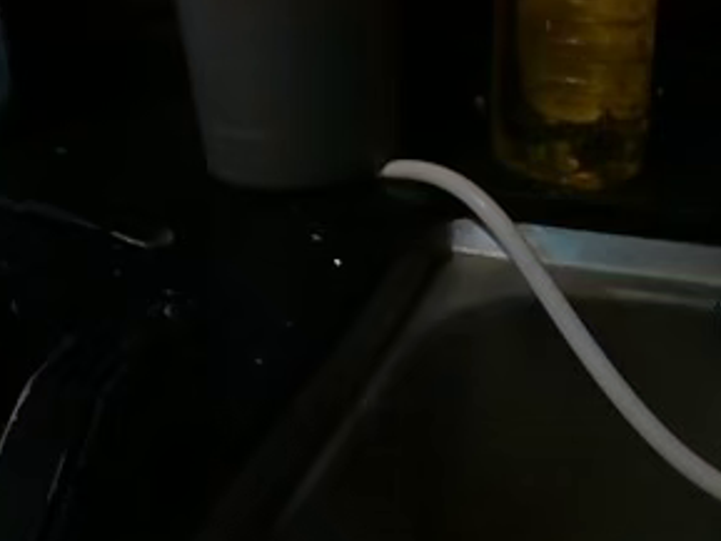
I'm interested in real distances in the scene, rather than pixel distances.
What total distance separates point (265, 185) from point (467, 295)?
4.60 inches

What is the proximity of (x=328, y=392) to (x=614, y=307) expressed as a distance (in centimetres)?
15.7

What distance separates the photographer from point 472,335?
18.42 inches

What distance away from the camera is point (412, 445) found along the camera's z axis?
1.451 ft

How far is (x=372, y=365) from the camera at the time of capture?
0.424 meters

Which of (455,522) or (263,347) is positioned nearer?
(263,347)

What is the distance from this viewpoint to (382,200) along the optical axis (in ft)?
1.650

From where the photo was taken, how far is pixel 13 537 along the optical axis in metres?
0.073

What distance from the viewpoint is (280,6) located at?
462mm

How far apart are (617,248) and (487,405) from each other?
0.315 feet

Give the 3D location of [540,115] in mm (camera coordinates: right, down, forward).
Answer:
(92, -79, 507)

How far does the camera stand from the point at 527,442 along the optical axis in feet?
1.602

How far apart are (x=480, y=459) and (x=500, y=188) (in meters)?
0.135

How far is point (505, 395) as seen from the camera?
1.565 feet

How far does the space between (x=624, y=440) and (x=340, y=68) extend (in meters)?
0.222

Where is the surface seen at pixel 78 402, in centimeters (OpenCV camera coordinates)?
(-2.3, 1.1, 8.5)

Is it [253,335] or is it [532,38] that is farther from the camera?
[532,38]

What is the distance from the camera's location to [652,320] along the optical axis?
470 millimetres

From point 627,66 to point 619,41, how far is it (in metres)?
0.013

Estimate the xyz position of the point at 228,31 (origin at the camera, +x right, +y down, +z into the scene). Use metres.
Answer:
(-0.063, -0.115, 0.475)
